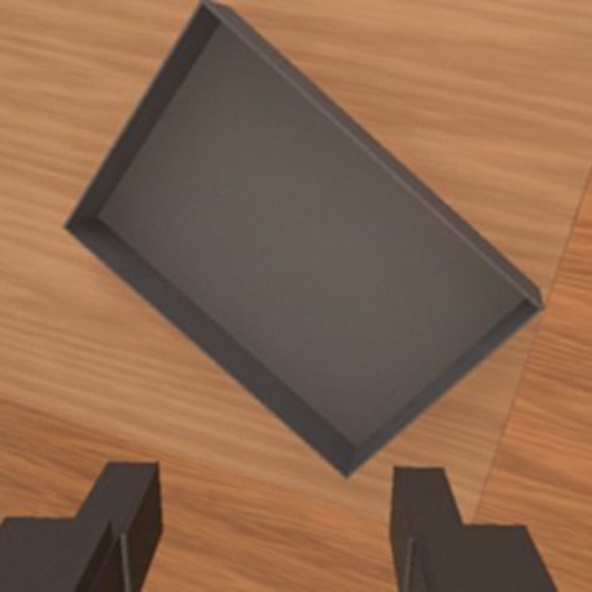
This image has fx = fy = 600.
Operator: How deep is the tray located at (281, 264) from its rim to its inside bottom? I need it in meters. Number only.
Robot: 0.041
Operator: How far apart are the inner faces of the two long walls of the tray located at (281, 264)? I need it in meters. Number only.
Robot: 0.196
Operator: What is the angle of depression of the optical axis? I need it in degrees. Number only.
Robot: 64
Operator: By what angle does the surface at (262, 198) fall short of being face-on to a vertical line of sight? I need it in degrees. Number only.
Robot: 0
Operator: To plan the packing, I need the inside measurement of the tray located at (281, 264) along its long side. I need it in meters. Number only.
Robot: 0.288
